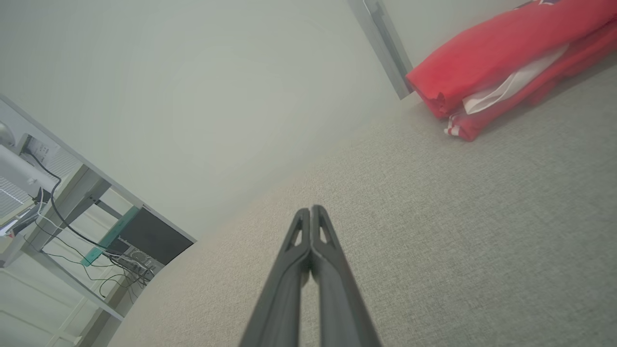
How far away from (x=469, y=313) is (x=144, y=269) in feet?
5.596

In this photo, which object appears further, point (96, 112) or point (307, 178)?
point (96, 112)

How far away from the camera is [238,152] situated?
79.6 centimetres

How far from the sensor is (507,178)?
0.626 ft

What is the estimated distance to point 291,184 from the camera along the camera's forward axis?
457 mm

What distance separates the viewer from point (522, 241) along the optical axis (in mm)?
156

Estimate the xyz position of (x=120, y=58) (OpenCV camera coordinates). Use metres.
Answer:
(-0.521, -0.375, 0.637)

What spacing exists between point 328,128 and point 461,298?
0.654 m

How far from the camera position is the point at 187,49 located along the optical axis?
63.7 cm

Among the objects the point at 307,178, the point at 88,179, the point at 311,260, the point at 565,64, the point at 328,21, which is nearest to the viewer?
the point at 311,260

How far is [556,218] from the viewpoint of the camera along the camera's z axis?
0.151 metres

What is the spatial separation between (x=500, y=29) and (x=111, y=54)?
868 millimetres

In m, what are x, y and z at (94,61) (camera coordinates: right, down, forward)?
(-0.596, -0.368, 0.635)

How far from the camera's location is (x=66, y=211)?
3.345 ft

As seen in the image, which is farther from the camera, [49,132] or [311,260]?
[49,132]

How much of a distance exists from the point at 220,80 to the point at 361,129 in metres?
0.473

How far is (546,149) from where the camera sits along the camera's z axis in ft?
0.605

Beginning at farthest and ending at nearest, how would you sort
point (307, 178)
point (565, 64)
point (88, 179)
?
point (88, 179)
point (307, 178)
point (565, 64)

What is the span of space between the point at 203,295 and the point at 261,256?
0.399ft

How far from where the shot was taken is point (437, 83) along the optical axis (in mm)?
280

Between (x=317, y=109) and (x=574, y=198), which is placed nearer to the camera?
(x=574, y=198)

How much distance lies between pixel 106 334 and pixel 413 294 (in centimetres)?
238.1

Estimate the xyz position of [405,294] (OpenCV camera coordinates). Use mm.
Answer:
(74, 79, 182)
